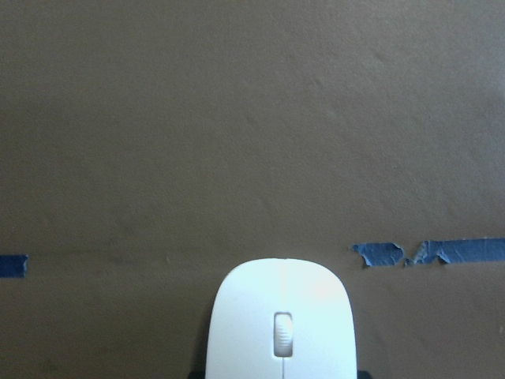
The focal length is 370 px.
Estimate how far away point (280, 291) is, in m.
0.14
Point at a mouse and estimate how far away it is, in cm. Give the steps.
Position in the image: (282, 328)
Endpoints: (211, 318), (352, 318)
Apparent size = 352 - 211 = 141 px
True size ≈ 5.3 cm
Distance from the camera = focal length × true size / apparent size = 370 × 5.3 / 141 = 13.9 cm
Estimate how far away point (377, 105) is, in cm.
16.7
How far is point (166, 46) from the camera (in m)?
0.17
